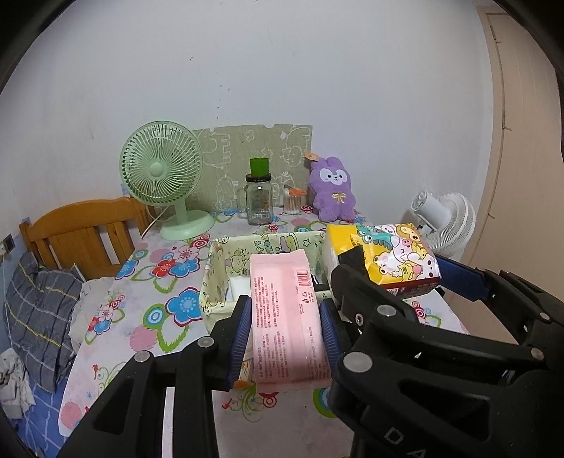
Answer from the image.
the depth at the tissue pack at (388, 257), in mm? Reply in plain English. The tissue pack at (388, 257) is at a depth of 120 mm.
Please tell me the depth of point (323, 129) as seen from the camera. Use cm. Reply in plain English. The estimated depth of point (323, 129) from the camera is 64.5 cm.
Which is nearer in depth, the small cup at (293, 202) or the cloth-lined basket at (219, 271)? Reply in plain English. Comparing the small cup at (293, 202) and the cloth-lined basket at (219, 271), the smaller distance from the camera belongs to the cloth-lined basket.
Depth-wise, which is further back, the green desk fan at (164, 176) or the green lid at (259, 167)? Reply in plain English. For the green desk fan at (164, 176) versus the green lid at (259, 167), the deeper object is the green lid.
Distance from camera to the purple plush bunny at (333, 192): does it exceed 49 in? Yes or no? no
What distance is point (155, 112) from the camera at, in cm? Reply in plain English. Seen from the camera, point (155, 112) lies at a depth of 51.0 cm.
